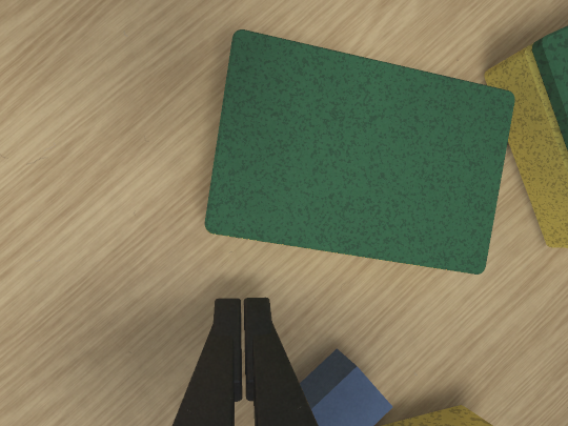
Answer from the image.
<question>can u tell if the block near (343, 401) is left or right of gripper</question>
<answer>right</answer>
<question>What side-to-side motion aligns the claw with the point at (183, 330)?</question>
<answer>left 2.5 cm</answer>
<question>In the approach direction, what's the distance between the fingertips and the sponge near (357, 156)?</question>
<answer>~2.5 cm</answer>
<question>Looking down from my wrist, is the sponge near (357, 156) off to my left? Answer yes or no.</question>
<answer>no</answer>
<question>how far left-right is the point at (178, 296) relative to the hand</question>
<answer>left 2.7 cm</answer>
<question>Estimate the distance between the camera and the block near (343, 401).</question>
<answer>~13.6 cm</answer>
